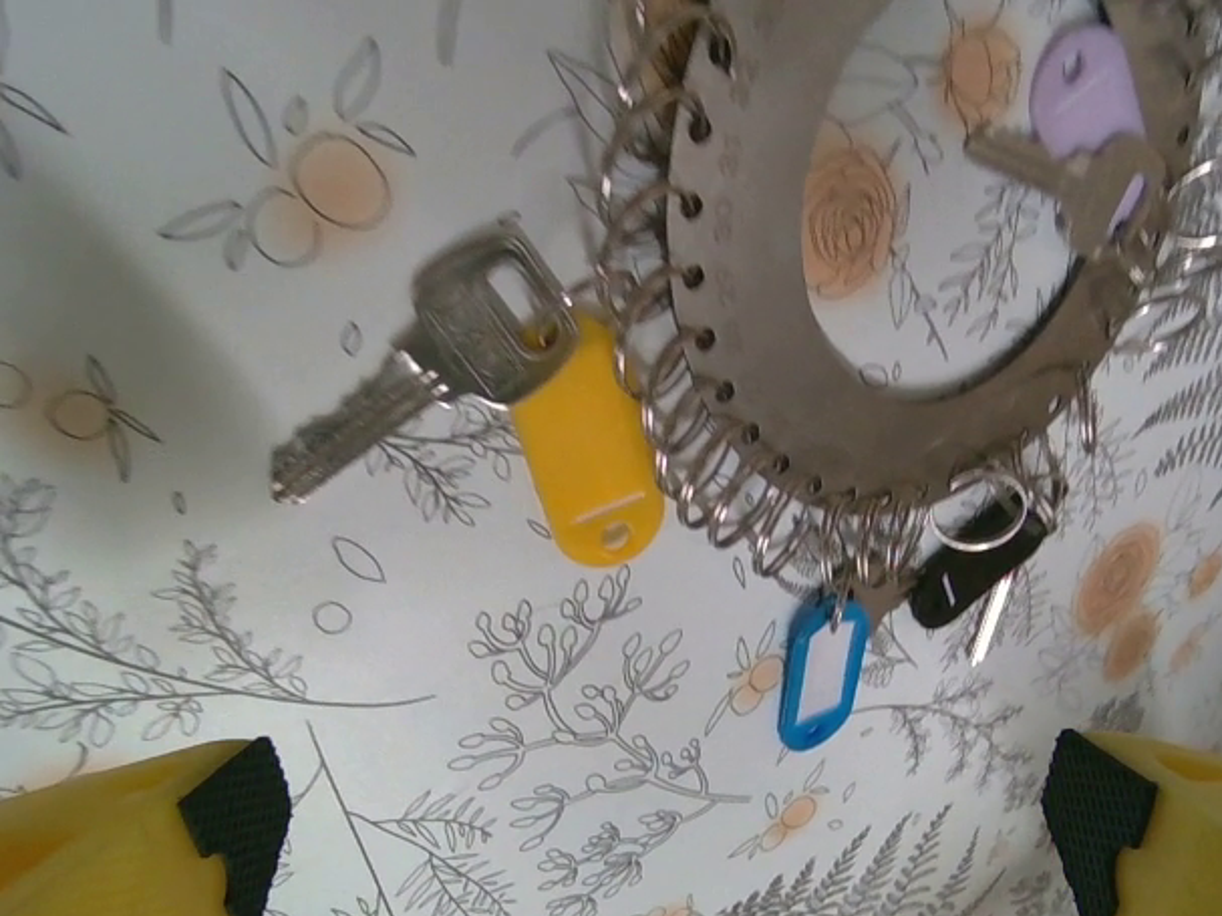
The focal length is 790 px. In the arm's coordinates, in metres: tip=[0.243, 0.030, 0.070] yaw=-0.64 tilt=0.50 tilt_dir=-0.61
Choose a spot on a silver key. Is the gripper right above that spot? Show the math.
Silver key: at (468, 347)
Spot straight below the gripper: (502, 553)
Gap right in the image ≈ -0.003 m
Gap up in the image ≈ 0.039 m
Image right, in the arm's axes = (cos(yaw), sin(yaw)) = (cos(-0.64), sin(-0.64)) = (0.802, -0.597)
Image up, in the arm's axes = (-sin(yaw), cos(yaw)) = (0.597, 0.802)
Move = gap right × image right + gap up × image up = -0.003 × (0.802, -0.597) + 0.039 × (0.597, 0.802) = (0.021, 0.033) m
Goal = tip + move = (0.243, 0.030) + (0.021, 0.033) = (0.264, 0.063) m
Distance to move = √(0.021² + 0.033²) = 0.039 m
Lined up (within 0.02 m)? 0.039 ≥ 0.02, so no
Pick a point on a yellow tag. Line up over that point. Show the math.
Yellow tag: at (578, 427)
Spot straight below the gripper: (502, 553)
Gap right in the image ≈ 0.014 m
Gap up in the image ≈ 0.023 m
Image right, in the arm's axes = (cos(yaw), sin(yaw)) = (cos(-0.64), sin(-0.64)) = (0.802, -0.597)
Image up, in the arm's axes = (-sin(yaw), cos(yaw)) = (0.597, 0.802)
Move = gap right × image right + gap up × image up = 0.014 × (0.802, -0.597) + 0.023 × (0.597, 0.802) = (0.025, 0.010) m
Goal = tip + move = (0.243, 0.030) + (0.025, 0.010) = (0.268, 0.040) m
Distance to move = √(0.025² + 0.010²) = 0.027 m
Lined up to begin with (within 0.02 m)? 0.027 ≥ 0.02, so no
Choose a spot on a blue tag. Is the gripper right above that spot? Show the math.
Blue tag: at (802, 735)
Spot straight below the gripper: (502, 553)
Gap right in the image ≈ 0.071 m
Gap up in the image ≈ -0.074 m
Image right, in the arm's axes = (cos(yaw), sin(yaw)) = (cos(-0.64), sin(-0.64)) = (0.802, -0.597)
Image up, in the arm's axes = (-sin(yaw), cos(yaw)) = (0.597, 0.802)
Move = gap right × image right + gap up × image up = 0.071 × (0.802, -0.597) + (-0.074) × (0.597, 0.802) = (0.013, -0.102) m
Goal = tip + move = (0.243, 0.030) + (0.013, -0.102) = (0.256, -0.072) m
Distance to move = √(0.013² + (-0.102)²) = 0.103 m
Lined up (within 0.02 m)? 0.103 ≥ 0.02, so no
